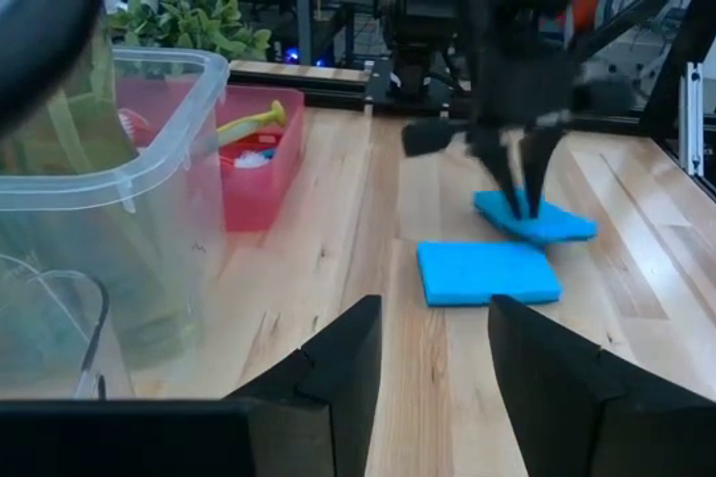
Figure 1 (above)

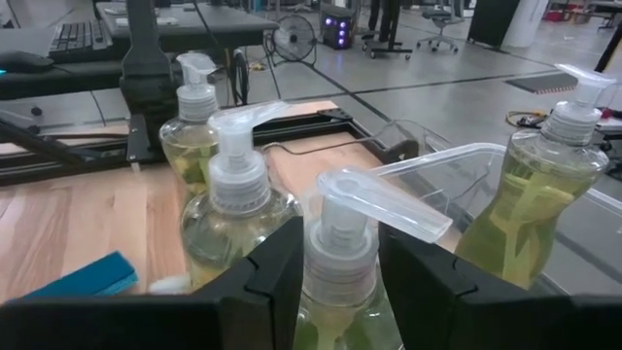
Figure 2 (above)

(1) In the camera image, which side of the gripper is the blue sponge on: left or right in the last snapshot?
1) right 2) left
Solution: 2
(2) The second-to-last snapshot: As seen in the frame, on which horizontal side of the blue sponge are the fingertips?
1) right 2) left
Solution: 2
